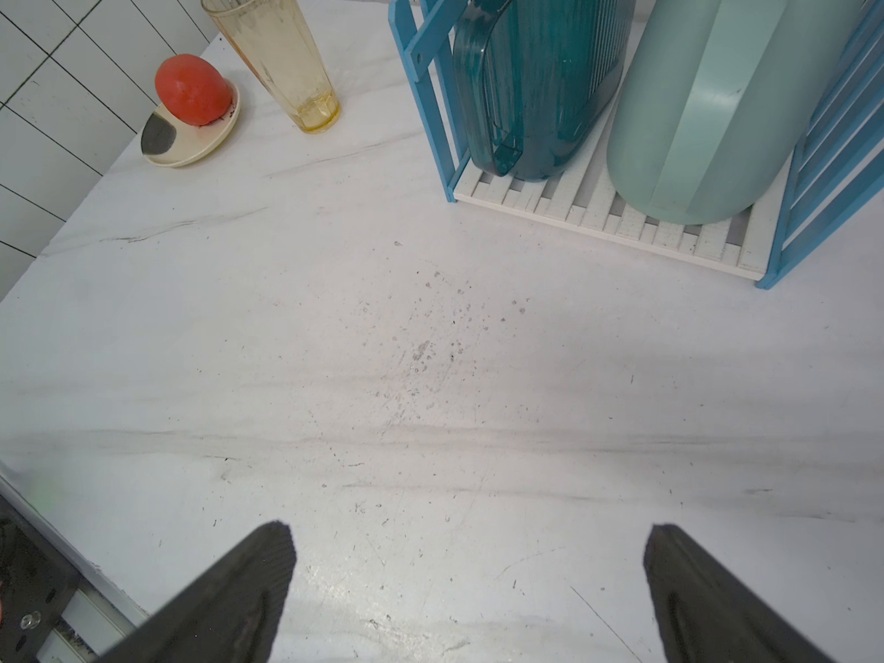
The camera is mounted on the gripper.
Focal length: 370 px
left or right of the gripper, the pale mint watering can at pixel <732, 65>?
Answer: Right.
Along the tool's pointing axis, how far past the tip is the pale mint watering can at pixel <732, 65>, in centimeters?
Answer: Roughly 15 cm.
